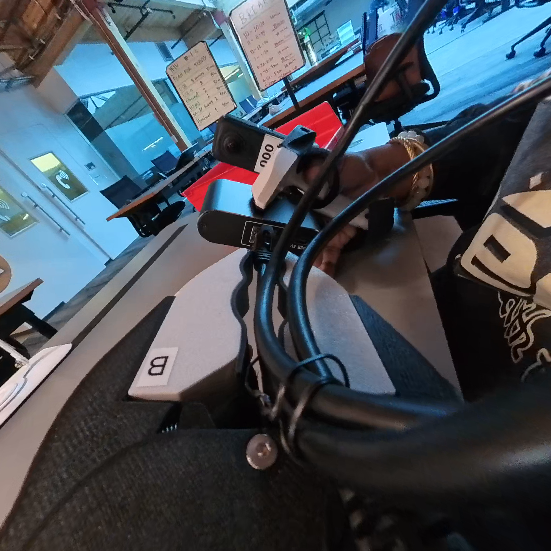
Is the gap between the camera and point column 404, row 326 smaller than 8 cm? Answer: no
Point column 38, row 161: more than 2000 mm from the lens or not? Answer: yes
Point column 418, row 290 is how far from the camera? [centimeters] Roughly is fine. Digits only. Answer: 21
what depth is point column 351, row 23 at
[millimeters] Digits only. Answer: 4832
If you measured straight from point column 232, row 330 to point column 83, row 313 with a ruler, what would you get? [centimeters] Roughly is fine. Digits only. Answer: 70
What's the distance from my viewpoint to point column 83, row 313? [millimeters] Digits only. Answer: 611
